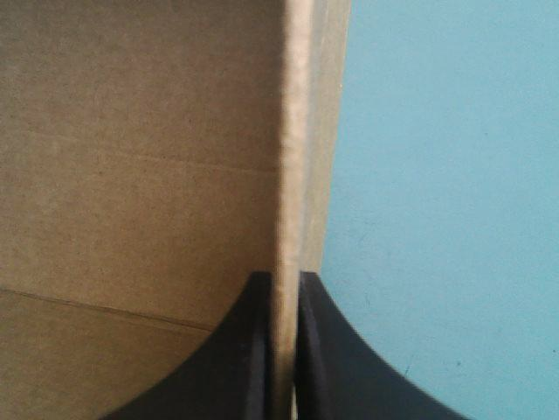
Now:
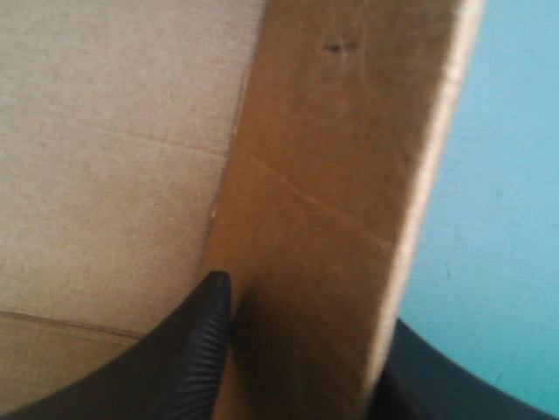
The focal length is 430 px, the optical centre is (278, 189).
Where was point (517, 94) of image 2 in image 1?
[400, 201]
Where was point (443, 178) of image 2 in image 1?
[367, 244]
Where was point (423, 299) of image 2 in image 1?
[363, 316]
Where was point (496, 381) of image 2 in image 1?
[415, 374]
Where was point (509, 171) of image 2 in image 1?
[403, 241]
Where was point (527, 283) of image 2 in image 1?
[423, 306]
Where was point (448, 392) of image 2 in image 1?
on the gripper
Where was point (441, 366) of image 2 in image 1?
on the gripper
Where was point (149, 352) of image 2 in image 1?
on the gripper
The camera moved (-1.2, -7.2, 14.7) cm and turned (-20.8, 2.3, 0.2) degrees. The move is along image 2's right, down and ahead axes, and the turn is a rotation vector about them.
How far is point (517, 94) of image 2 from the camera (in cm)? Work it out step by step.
Match in image 1: (400, 201)
Lens distortion: small
Without the rotation = (400, 201) rotated by (20.8, -2.3, -0.2) degrees = (388, 40)
Shift in x = 388 − 517 = -129 px
Pixels from centre = 388 − 278 = 110 px
Depth = (focal length × move right − pixels from centre × move ahead) / shift = (430 × (-1.2) − 110 × 14.7) / (-129) = (-516 − 1617) / (-129) = -2133 / (-129) = 16.5 cm
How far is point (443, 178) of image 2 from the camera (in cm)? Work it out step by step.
Match in image 1: (367, 244)
Lens distortion: small
Without the rotation = (367, 244) rotated by (20.8, -2.3, -0.2) degrees = (350, 86)
Shift in x = 350 − 443 = -93 px
Pixels from centre = 350 − 278 = 72 px
Depth = (focal length × move right − pixels from centre × move ahead) / shift = (430 × (-1.2) − 72 × 14.7) / (-93) = (-516 − 1058.4) / (-93) = -1574.4 / (-93) = 16.9 cm
